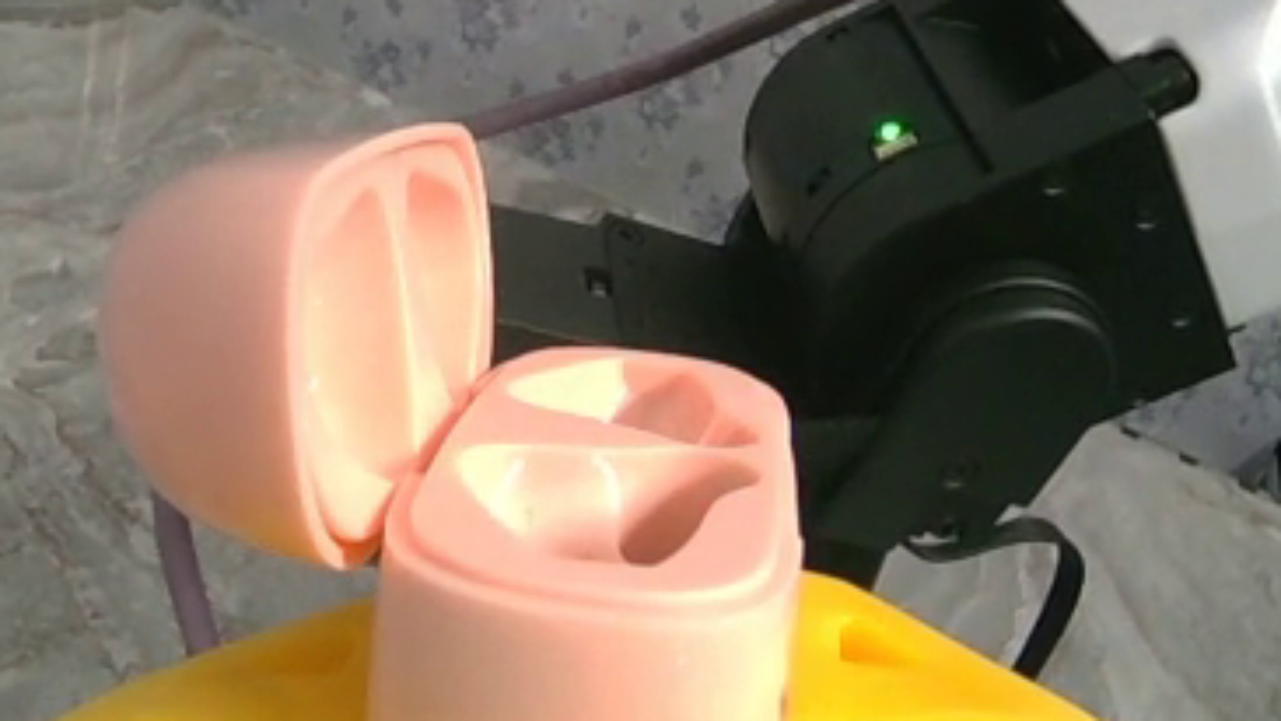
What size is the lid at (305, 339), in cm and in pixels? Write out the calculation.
Physical size ≈ 1.9 cm
Edges: (275, 152), (342, 567)
Size in pixels = √((342 − 275)² + (567 − 152)²) = 420 px
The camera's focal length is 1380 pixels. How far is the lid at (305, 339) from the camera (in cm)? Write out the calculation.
Distance = focal length × physical size / size in pixels = 1380 × 1.9 / 420 = 6.2 cm
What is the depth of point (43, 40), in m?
0.706
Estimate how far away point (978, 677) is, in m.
0.071
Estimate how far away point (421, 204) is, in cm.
7.2
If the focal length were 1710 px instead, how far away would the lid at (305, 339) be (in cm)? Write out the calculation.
Distance = focal length × physical size / size in pixels = 1710 × 1.9 / 420 = 7.7 cm
